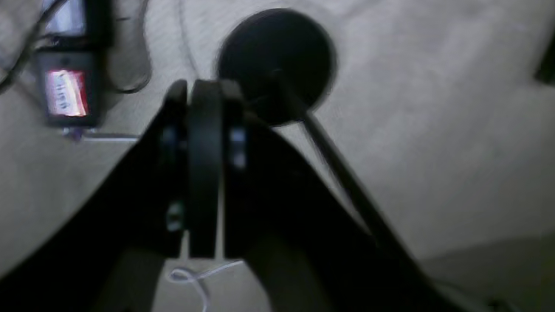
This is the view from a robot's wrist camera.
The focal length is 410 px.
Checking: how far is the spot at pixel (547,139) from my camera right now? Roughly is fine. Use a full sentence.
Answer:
The camera sees the spot at pixel (547,139) at a depth of 100 cm.
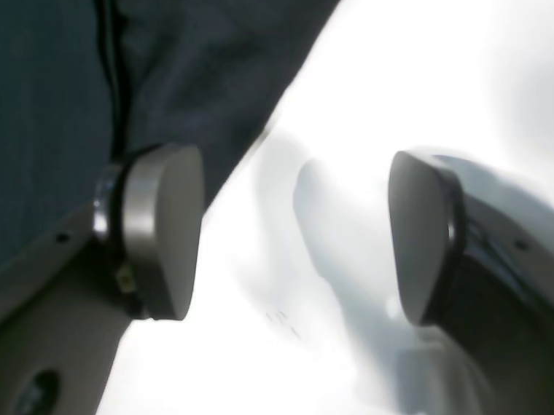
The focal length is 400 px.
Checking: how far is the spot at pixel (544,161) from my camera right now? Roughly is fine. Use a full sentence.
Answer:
The camera sees the spot at pixel (544,161) at a depth of 10 cm.
